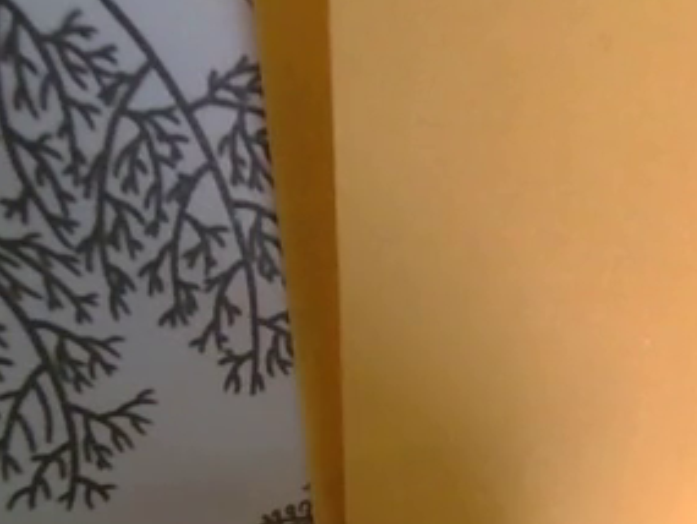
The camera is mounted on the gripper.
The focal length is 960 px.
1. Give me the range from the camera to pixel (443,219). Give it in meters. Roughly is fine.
0.07 m
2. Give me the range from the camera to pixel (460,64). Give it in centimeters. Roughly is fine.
7 cm
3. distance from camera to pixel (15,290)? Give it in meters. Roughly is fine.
0.06 m
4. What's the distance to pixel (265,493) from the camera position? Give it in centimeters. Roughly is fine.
7 cm
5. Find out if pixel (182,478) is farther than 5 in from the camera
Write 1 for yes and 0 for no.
0
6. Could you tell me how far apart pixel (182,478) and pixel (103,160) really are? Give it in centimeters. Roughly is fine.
2 cm
